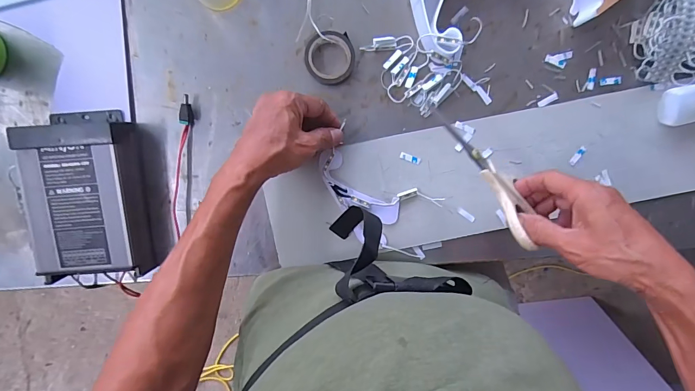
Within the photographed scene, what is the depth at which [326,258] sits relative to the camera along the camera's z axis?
45.9 centimetres

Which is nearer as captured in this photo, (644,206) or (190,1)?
(190,1)

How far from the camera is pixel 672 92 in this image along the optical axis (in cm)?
42.2

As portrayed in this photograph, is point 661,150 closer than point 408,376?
No

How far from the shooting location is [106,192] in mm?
400

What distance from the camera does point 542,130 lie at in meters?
0.455

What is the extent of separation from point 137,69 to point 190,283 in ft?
0.911

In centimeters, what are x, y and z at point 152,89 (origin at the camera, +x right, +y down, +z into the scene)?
(-22.9, -12.4, 43.5)

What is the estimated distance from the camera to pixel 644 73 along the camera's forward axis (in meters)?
0.440

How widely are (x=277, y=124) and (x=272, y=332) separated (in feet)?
0.631

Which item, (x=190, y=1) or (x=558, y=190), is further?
(x=190, y=1)

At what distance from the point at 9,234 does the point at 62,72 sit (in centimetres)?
20.8

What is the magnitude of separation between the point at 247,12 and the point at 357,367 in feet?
1.302

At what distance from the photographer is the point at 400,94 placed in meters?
0.441

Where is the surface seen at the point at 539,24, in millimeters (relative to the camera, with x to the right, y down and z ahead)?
(229, -203, 441)

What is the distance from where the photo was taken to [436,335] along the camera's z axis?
25.5 centimetres

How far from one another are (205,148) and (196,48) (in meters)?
0.117

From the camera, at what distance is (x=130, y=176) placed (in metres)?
0.417

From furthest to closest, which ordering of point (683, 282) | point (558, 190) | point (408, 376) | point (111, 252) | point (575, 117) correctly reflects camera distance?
point (575, 117) → point (111, 252) → point (558, 190) → point (683, 282) → point (408, 376)

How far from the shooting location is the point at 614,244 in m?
0.302

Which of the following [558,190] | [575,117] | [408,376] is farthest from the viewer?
[575,117]

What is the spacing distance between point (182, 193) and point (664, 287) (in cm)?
47.8

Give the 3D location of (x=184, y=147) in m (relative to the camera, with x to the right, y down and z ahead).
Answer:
(-0.194, -0.057, 0.443)
